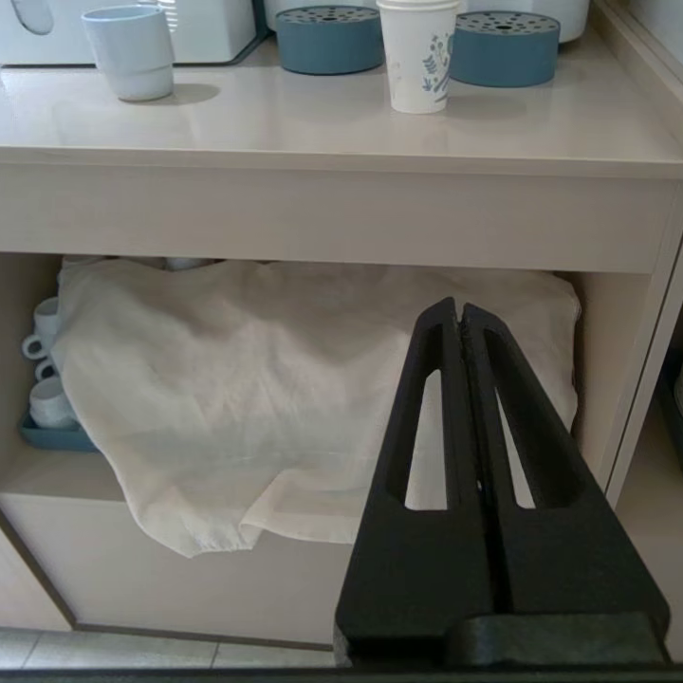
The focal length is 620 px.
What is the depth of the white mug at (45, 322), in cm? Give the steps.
Actual span: about 10.1 cm
Opposite edges: (31, 358), (56, 296)
Span in the image = sqrt((56 - 31)^2 + (358 - 296)^2) = 67 px
Depth = focal length * actual span / span in the image = 620 * 10.1 / 67 = 93.5 cm
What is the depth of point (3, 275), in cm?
86.2
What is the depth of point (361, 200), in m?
0.523
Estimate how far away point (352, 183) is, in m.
0.515
